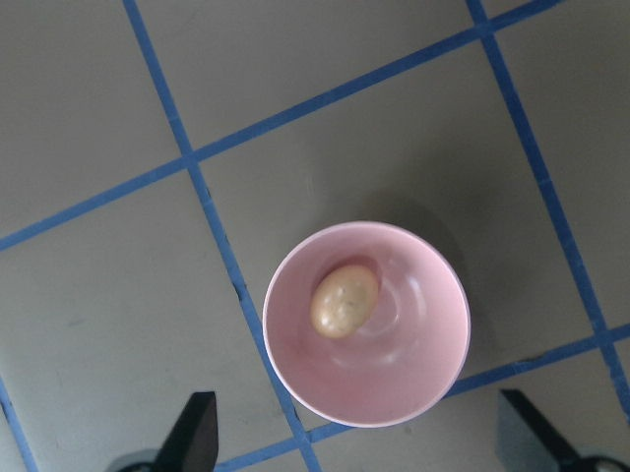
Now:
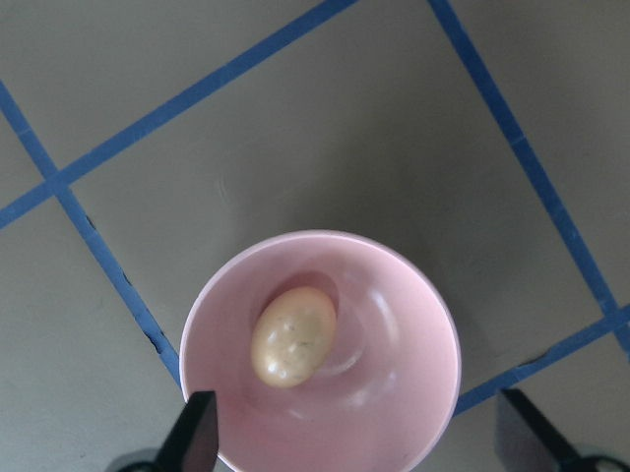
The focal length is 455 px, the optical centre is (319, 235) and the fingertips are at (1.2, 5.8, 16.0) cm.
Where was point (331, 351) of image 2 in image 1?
[369, 320]
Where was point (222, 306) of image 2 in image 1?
[298, 268]
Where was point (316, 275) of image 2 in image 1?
[368, 259]
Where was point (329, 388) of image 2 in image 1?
[364, 347]
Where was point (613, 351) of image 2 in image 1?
[598, 364]
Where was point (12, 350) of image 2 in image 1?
[133, 279]
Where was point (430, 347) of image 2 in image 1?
[447, 326]
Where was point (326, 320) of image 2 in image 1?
[370, 292]
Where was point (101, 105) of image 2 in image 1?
[233, 108]
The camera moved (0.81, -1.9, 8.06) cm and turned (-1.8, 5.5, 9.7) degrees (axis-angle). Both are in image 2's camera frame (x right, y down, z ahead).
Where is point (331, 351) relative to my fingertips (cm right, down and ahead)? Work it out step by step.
Same point in image 1: (369, 320)
Lens distortion: small
With the camera's turn undone = (369, 320) rotated by (1.8, -5.5, -9.7) degrees = (337, 299)
Disparity in y = 299 - 351 = -52 px
Pixels from centre = 299 - 235 = 64 px
Depth = (focal length × move down - pixels from centre × move ahead) / disparity = (455 × (-1.9) - 64 × 8.06) / (-52) = (-864.5 - 515.84) / (-52) = -1380.34 / (-52) = 26.5 cm
Right of the camera = (x - centre x) × depth / focal length = (331 - 319) × 26.5 / 455 = 0.7 cm
Down from the camera = (y - centre y) × depth / focal length = (351 - 235) × 26.5 / 455 = 6.8 cm
From the fingertips = (right, down, depth) - fingertips = (0.7, 6.8, 26.5) - (1.2, 5.8, 16.0) = (-0.5, 1.0, 10.5) cm
Would closing now pinch that exact spot? no
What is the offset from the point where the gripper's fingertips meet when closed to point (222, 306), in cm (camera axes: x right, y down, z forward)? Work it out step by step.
Same point in image 1: (298, 268)
Lens distortion: small
With the camera's turn undone = (298, 268) rotated by (1.8, -5.5, -9.7) degrees = (259, 261)
Disparity in y = 261 - 306 = -45 px
Pixels from centre = 261 - 235 = 26 px
Depth = (focal length × move down - pixels from centre × move ahead) / disparity = (455 × (-1.9) - 26 × 8.06) / (-45) = (-864.5 - 209.56) / (-45) = -1074.06 / (-45) = 23.9 cm
Right of the camera = (x - centre x) × depth / focal length = (222 - 319) × 23.9 / 455 = -5.1 cm
Down from the camera = (y - centre y) × depth / focal length = (306 - 235) × 23.9 / 455 = 3.7 cm
From the fingertips = (right, down, depth) - fingertips = (-5.1, 3.7, 23.9) - (1.2, 5.8, 16.0) = (-6.3, -2.1, 7.9) cm
Would closing now pinch that exact spot? no
